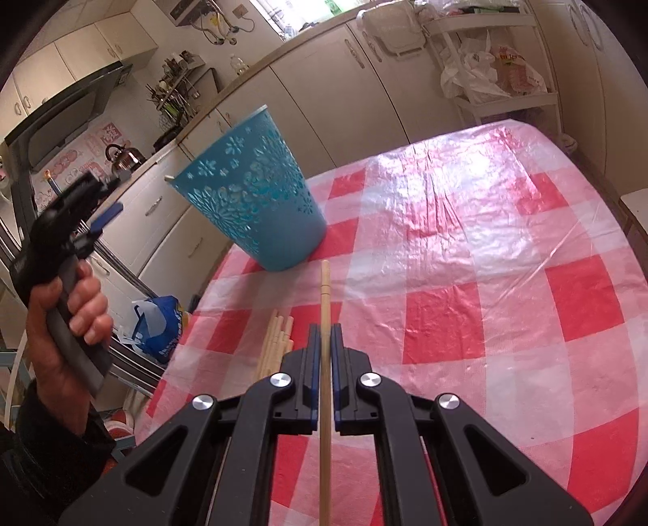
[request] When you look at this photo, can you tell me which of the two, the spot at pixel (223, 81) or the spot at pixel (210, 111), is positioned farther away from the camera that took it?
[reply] spot at pixel (223, 81)
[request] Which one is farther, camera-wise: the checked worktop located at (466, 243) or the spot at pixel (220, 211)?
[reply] spot at pixel (220, 211)
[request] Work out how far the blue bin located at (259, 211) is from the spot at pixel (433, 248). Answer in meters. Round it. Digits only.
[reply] 0.16
